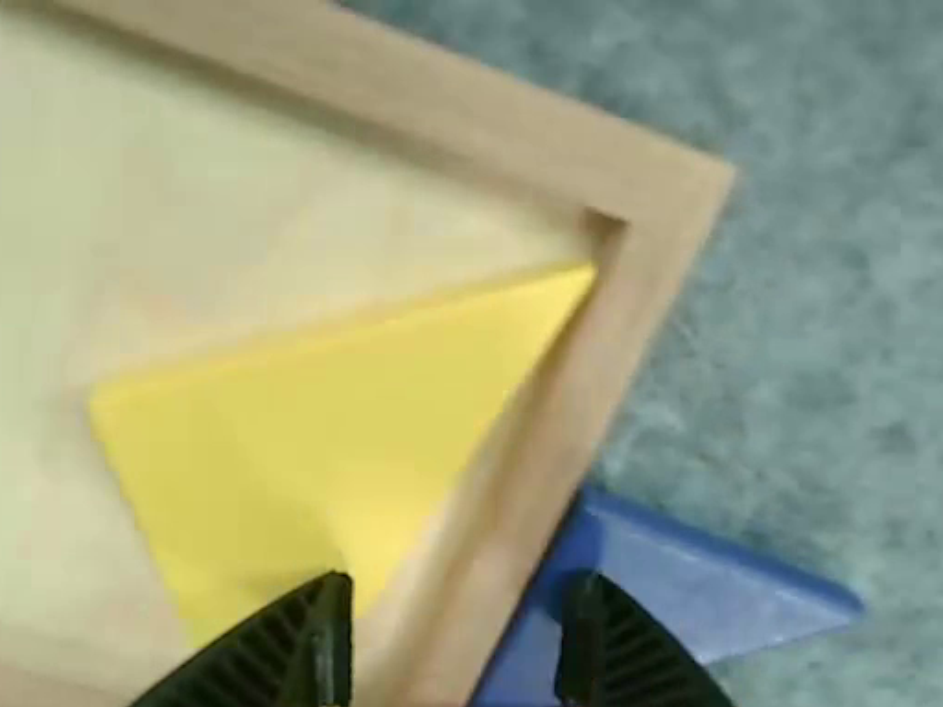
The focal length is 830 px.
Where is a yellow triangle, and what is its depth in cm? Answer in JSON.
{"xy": [330, 442], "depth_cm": 11.3}
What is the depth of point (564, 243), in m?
0.107
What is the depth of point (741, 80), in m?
0.102
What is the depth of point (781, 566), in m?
0.124
